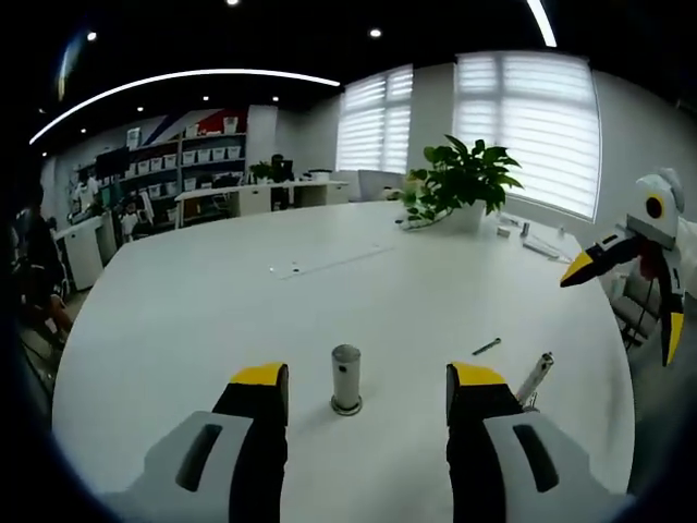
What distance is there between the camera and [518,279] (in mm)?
427

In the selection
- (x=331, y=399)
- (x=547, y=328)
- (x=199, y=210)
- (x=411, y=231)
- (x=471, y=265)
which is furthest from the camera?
(x=199, y=210)

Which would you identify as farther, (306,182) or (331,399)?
(306,182)

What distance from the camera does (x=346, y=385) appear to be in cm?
14.9

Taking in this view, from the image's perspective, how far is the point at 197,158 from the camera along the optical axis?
3.380 m

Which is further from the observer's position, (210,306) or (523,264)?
(523,264)

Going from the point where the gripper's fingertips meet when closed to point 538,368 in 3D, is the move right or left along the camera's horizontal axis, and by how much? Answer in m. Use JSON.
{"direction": "right", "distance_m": 0.140}

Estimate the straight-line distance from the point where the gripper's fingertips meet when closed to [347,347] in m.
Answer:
0.039

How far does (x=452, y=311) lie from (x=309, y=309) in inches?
7.92

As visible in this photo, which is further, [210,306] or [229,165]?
[229,165]

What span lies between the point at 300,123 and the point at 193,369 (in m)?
6.005

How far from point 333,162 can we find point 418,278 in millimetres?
4248

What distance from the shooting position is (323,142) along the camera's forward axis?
4207 millimetres

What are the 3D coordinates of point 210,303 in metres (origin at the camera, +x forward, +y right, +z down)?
(0.283, -0.223, 0.055)

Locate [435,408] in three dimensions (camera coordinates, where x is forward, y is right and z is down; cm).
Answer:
(16.8, 6.3, 12.4)

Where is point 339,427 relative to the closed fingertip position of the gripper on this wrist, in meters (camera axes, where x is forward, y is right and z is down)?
(0.033, -0.022, 0.068)

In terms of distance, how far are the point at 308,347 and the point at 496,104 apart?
2.793 m

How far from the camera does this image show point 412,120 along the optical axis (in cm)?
255.7

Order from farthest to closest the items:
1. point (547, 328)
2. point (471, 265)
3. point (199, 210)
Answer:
point (199, 210)
point (471, 265)
point (547, 328)

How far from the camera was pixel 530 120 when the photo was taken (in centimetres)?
151.1

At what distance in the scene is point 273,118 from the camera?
4246 mm

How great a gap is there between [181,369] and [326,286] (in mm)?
247

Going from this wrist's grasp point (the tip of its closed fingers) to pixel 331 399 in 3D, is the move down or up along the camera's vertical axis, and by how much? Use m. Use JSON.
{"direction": "down", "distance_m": 0.055}

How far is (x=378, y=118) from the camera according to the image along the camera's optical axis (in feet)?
10.080

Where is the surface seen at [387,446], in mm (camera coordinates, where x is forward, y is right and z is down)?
(134, 18, 135)

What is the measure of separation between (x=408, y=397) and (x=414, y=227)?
639mm

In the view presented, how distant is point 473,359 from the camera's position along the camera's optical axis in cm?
22.3
